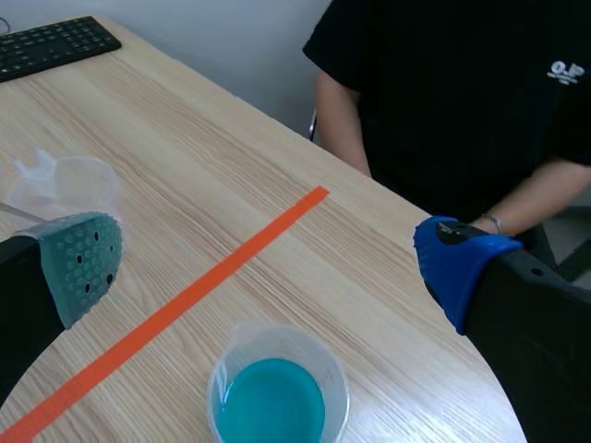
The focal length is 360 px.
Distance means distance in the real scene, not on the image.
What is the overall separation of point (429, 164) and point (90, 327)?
53.9 centimetres

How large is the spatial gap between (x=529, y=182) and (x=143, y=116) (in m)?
0.64

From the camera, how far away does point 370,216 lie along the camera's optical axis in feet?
1.49

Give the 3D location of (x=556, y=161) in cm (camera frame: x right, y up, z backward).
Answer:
(43.0, 9.9, -60.1)

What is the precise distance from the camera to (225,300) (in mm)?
365

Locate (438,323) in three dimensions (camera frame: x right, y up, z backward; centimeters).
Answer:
(14.1, -10.7, -37.1)

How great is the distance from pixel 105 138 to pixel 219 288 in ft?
0.96

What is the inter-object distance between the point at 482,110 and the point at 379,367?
0.42 metres

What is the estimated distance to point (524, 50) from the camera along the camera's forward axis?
0.49 m

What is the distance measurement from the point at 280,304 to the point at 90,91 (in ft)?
1.54

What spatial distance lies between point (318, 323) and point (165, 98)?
1.425 ft

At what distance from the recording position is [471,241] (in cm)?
9.0

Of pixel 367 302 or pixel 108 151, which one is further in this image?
pixel 108 151

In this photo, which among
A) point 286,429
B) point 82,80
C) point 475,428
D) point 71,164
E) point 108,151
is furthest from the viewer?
point 82,80

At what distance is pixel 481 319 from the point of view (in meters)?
0.09

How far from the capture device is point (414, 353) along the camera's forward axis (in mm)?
349

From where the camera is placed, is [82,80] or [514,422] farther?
[82,80]

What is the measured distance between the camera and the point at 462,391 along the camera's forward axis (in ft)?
1.08

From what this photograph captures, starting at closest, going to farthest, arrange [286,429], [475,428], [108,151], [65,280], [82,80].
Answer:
[65,280] → [286,429] → [475,428] → [108,151] → [82,80]

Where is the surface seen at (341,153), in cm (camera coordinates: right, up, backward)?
(7.3, 12.0, -65.9)

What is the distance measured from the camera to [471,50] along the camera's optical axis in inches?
20.31

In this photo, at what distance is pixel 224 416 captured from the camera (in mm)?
283

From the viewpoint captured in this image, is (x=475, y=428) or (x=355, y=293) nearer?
(x=475, y=428)
